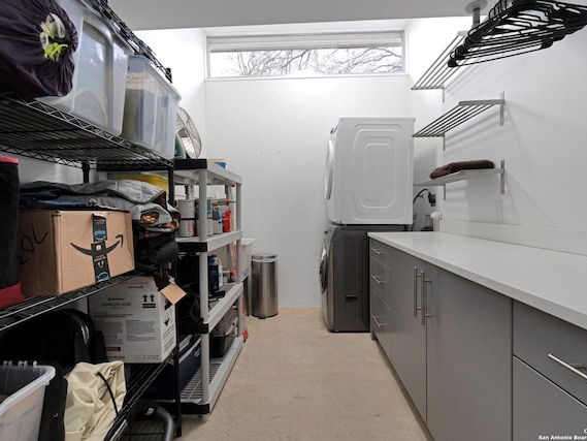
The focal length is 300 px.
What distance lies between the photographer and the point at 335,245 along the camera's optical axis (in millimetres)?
2624

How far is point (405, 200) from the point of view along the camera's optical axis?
2.64m

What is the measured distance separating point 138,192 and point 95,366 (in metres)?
0.59

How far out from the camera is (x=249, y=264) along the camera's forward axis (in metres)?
3.18

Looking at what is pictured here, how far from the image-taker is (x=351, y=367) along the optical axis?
2067 millimetres

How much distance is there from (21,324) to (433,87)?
9.51 ft

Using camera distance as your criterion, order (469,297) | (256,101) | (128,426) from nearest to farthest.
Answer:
1. (469,297)
2. (128,426)
3. (256,101)

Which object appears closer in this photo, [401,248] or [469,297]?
[469,297]

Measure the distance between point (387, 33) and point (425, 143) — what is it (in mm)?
1409

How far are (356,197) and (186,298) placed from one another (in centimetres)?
164

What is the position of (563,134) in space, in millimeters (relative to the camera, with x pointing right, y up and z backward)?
(1179, 373, -1294)

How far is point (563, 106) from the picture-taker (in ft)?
4.24

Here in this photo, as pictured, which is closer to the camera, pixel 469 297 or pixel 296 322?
pixel 469 297

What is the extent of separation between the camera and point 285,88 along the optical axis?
3.34m

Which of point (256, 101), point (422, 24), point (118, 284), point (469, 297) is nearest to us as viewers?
point (469, 297)

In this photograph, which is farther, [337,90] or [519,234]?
[337,90]

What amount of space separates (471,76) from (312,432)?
237cm

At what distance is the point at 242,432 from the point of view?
148 centimetres

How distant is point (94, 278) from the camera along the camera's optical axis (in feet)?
2.90

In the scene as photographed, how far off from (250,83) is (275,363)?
9.34ft

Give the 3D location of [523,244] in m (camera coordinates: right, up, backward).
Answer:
(1.18, -0.12, -1.52)

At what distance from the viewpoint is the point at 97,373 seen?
89 cm

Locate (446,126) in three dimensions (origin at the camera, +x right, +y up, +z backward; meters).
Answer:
(1.17, 0.72, -2.28)
